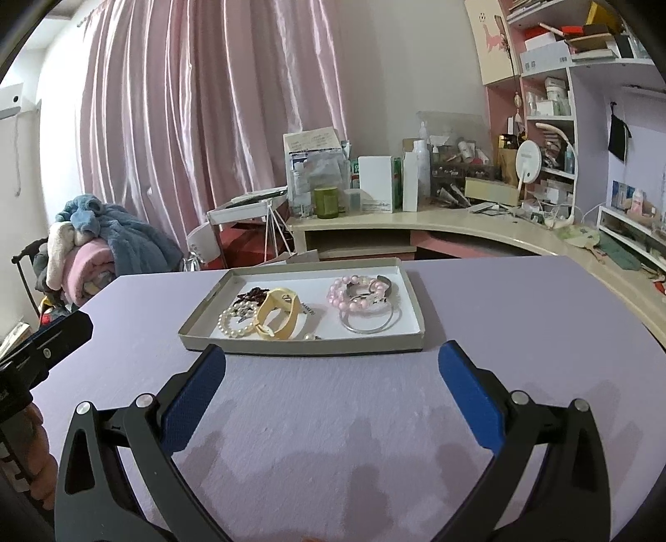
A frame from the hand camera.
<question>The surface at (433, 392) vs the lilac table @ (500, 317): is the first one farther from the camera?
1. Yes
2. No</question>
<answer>2. No</answer>
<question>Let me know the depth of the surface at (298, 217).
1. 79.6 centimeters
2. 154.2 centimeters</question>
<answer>1. 79.6 centimeters</answer>
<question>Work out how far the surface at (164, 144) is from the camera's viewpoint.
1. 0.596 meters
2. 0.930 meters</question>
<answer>2. 0.930 meters</answer>
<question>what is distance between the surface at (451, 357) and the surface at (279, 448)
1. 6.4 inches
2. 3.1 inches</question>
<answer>1. 6.4 inches</answer>
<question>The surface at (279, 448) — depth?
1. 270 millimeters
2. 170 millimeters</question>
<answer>2. 170 millimeters</answer>
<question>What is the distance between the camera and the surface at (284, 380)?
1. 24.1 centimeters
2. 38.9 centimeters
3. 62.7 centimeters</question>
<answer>1. 24.1 centimeters</answer>
